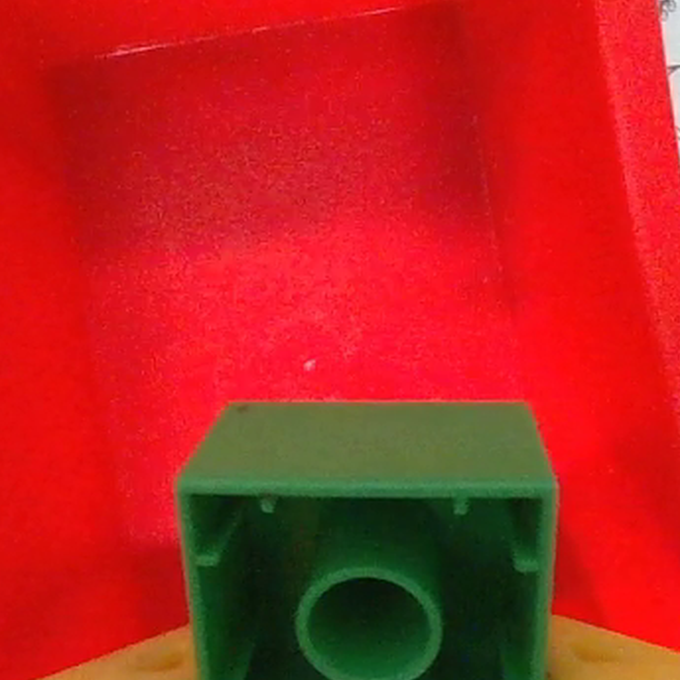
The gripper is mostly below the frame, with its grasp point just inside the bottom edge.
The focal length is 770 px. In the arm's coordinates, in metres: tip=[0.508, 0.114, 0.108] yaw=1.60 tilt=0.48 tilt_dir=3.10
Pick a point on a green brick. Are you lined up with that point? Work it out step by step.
Green brick: at (363, 541)
Going straight down, the gripper lands at: (378, 655)
Offset right in the picture ≈ -0.002 m
Offset up in the picture ≈ 0.018 m
Picture right, in the arm's axes = (cos(yaw), sin(yaw)) = (cos(1.60), sin(1.60)) = (-0.029, 1.000)
Picture up, in the arm's axes = (-sin(yaw), cos(yaw)) = (-1.000, -0.029)
Move = offset right × picture right + offset up × picture up = -0.002 × (-0.029, 1.000) + 0.018 × (-1.000, -0.029) = (-0.018, -0.003) m
Goal = tip + move = (0.508, 0.114) + (-0.018, -0.003) = (0.490, 0.111) m
Distance to move = √((-0.018)² + (-0.003)²) = 0.018 m
Lined up (within 0.02 m)? 0.018 < 0.02, so yes
